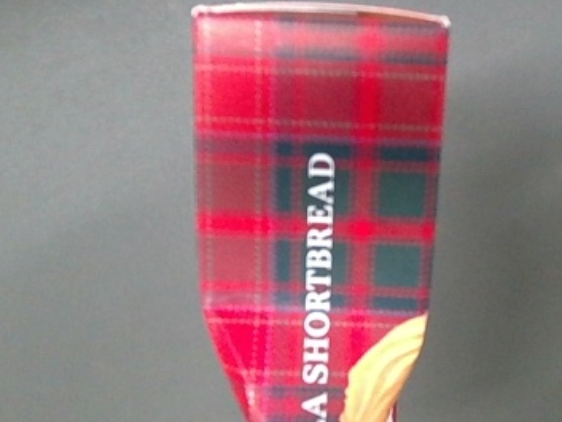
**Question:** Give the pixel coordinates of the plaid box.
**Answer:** (317, 220)

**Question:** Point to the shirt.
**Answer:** I can't find the shirt in this picture.

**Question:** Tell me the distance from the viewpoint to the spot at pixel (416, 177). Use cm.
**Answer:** Approx. 9 cm.

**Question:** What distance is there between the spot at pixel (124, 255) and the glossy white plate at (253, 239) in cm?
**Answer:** I can't answer that: there isn't a glossy white plate in the photo.

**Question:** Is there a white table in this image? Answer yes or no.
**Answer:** No.

